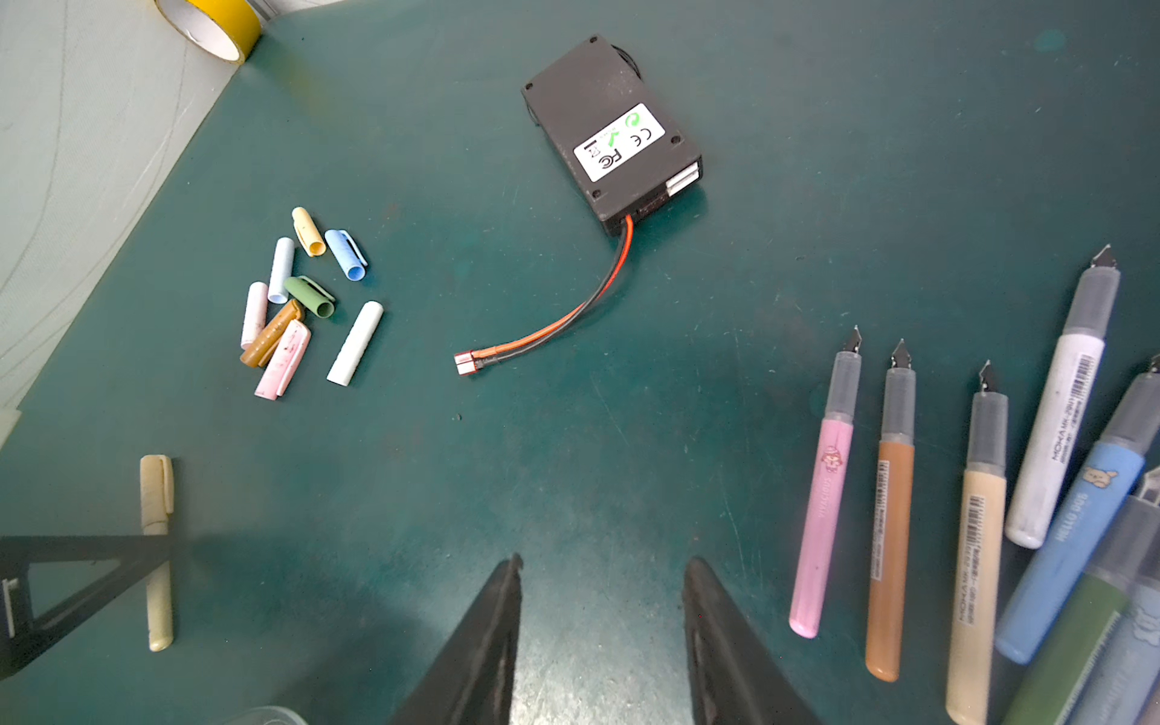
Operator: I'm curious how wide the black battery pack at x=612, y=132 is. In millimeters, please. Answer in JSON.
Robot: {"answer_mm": 67}
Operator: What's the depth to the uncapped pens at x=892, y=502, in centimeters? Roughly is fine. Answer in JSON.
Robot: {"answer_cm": 16}
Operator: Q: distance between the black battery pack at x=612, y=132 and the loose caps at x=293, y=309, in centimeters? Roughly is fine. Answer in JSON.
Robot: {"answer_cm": 27}
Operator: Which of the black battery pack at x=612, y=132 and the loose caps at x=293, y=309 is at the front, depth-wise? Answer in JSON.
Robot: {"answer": "black battery pack"}
